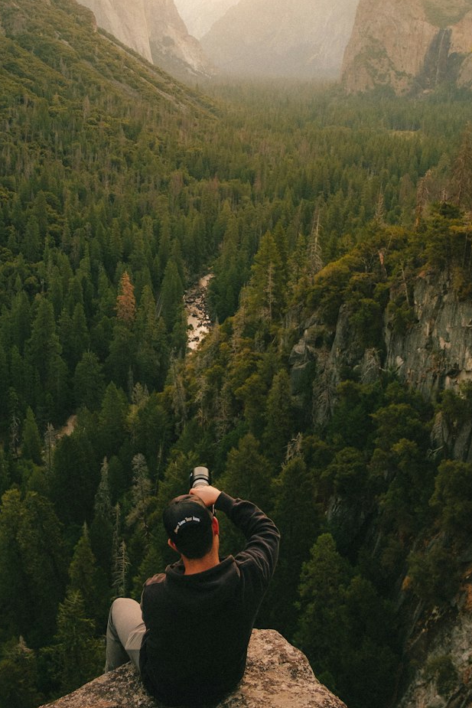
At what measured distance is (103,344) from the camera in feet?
248

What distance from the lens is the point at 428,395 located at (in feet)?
119

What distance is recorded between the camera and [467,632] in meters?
27.1

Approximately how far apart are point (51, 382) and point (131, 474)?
21.8m

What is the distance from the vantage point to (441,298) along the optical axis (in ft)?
117

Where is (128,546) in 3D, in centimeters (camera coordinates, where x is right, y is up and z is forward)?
(-796, -1390, 4456)

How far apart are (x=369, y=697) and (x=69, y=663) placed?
1514 cm

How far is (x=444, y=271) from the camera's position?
3596 centimetres

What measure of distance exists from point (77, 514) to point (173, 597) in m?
48.1

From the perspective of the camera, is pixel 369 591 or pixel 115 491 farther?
pixel 115 491

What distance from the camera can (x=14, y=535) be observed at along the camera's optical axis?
4154cm

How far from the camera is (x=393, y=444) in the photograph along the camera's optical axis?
35.4 meters

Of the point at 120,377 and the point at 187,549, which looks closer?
the point at 187,549

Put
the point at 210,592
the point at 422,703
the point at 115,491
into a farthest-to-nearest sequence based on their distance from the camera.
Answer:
the point at 115,491
the point at 422,703
the point at 210,592

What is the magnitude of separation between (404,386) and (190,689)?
3397cm

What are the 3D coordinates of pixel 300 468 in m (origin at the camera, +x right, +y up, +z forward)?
(3.77, -6.78, 37.09)

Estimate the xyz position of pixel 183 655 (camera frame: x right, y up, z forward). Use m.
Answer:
(-0.52, -2.86, 6.01)

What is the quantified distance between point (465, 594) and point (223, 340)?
37.4 m

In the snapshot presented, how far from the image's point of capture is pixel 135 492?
48.0 m

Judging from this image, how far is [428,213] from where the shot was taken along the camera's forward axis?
163ft

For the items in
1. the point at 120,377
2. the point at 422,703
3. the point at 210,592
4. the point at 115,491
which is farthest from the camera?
the point at 120,377

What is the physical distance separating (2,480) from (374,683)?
112 ft
